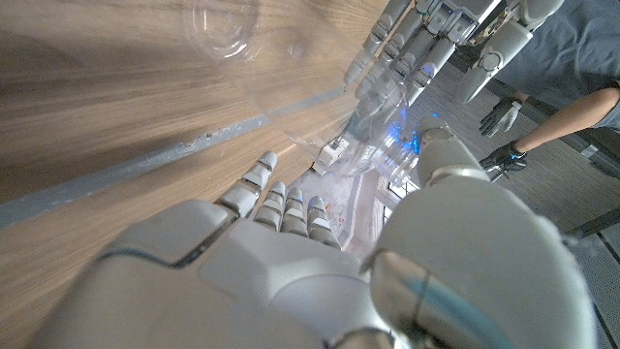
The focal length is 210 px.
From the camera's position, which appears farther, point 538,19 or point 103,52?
point 538,19

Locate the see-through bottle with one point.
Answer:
[363,145]

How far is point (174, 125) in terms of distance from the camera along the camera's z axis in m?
0.184

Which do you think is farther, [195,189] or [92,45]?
[195,189]

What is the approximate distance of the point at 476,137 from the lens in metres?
1.652

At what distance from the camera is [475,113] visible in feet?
5.283

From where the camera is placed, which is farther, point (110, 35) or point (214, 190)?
point (214, 190)

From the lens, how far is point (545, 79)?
94.6 cm

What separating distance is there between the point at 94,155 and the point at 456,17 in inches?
12.07

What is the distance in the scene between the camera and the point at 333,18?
280mm

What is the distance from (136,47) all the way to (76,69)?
0.102 feet

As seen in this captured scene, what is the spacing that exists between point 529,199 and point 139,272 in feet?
7.575

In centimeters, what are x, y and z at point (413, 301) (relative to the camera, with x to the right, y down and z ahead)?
(2.2, 2.4, 4.8)

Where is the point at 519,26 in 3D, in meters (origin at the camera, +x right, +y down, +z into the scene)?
(0.157, -0.110, 0.164)

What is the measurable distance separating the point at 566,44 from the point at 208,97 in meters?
1.307

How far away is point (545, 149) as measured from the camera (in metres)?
1.511

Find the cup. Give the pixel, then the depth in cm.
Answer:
(225,24), 16.5 cm

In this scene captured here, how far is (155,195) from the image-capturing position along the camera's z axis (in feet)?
0.707

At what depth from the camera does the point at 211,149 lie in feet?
0.796
